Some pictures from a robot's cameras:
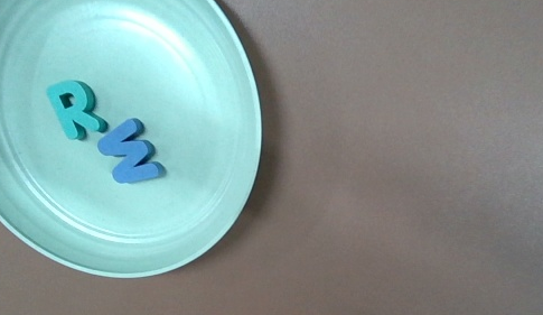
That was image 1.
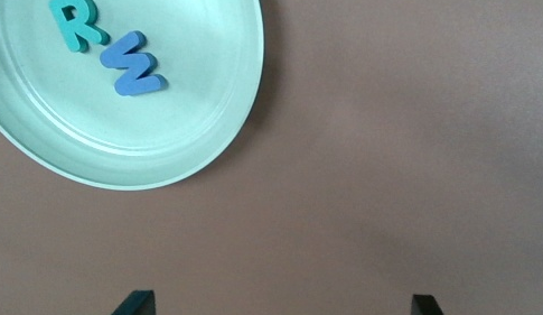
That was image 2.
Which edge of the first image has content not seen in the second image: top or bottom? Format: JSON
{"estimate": "top"}

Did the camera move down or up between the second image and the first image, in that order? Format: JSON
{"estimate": "up"}

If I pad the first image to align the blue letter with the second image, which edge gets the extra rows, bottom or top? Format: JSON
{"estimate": "bottom"}

